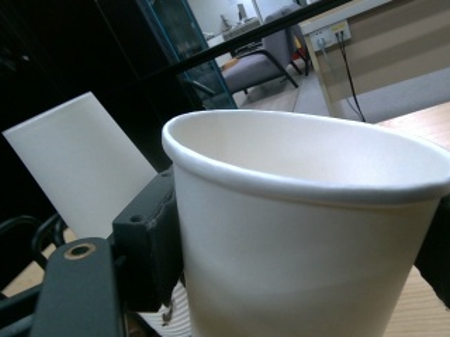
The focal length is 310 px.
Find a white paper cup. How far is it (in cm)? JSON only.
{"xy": [310, 191], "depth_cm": 5.1}
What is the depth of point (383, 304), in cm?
6.8
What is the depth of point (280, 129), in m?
0.127
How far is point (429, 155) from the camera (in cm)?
8.4
